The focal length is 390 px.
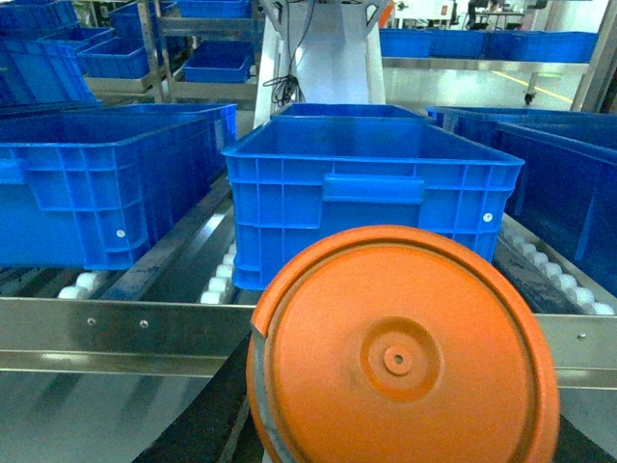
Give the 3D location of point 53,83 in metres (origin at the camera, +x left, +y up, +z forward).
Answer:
(0.723, 0.431, 1.065)

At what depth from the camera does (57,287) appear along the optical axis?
529 mm

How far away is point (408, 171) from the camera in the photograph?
40.3 centimetres

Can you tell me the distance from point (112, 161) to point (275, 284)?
453 mm

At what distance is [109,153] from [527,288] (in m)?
0.51

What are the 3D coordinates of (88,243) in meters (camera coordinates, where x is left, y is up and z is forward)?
(0.286, -0.006, 0.486)

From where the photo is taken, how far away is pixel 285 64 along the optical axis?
140.3cm

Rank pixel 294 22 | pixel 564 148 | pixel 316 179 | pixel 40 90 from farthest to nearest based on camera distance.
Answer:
pixel 294 22 > pixel 40 90 > pixel 564 148 > pixel 316 179

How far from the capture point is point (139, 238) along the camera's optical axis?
0.51 m

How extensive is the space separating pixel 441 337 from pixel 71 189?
50.4 cm

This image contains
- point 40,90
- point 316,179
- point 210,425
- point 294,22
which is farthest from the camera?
point 294,22

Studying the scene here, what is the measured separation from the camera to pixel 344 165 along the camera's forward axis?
398 mm

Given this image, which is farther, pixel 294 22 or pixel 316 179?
pixel 294 22

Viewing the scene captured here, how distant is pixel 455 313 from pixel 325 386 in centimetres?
2.5

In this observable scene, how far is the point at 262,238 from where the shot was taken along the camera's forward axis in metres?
0.44

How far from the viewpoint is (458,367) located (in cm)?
6.4

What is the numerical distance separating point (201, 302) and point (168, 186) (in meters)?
0.25

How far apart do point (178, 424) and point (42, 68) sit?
4.279ft

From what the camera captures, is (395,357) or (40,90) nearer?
(395,357)

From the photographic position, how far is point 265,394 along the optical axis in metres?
0.07

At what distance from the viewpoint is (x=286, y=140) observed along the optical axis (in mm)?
801

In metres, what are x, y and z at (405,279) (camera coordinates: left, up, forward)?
(-0.015, -0.007, 0.065)

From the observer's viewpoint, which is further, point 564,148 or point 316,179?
point 564,148
